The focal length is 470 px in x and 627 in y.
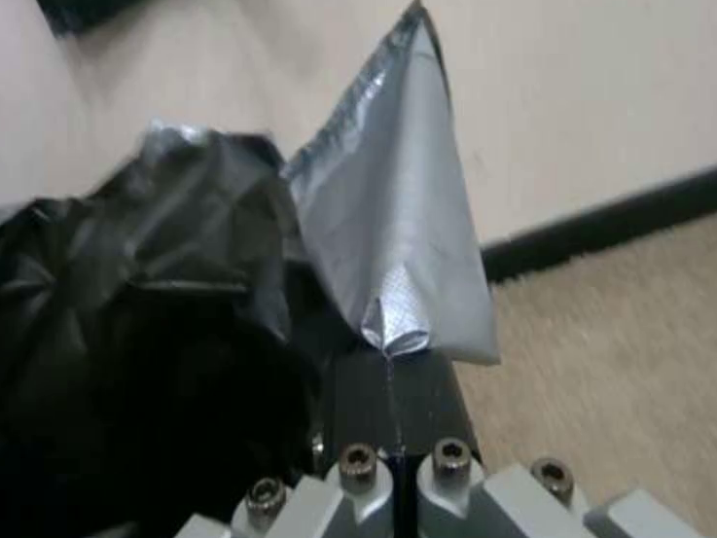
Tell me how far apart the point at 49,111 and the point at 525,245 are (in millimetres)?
587

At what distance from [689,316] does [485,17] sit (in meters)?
0.33

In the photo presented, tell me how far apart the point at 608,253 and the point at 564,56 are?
7.79 inches

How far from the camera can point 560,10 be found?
50.5 centimetres

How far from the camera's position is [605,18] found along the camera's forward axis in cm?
51.5

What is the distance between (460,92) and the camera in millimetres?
540

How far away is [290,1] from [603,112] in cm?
37.2

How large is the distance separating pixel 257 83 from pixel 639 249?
0.48m

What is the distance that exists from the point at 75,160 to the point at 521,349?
541 millimetres

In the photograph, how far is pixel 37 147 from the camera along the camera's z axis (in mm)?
525

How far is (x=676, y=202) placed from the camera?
62.4 cm

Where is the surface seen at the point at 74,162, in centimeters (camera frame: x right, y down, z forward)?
(-32.6, -9.1, 53.8)

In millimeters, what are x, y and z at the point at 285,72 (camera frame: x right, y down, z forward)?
(-79, -158, 516)

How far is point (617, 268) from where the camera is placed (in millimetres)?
586

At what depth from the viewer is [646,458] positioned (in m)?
0.44

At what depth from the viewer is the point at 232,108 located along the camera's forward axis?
0.53 meters

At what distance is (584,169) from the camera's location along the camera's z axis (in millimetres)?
608

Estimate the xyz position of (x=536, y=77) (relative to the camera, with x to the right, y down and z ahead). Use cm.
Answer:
(19.7, -15.9, 53.8)
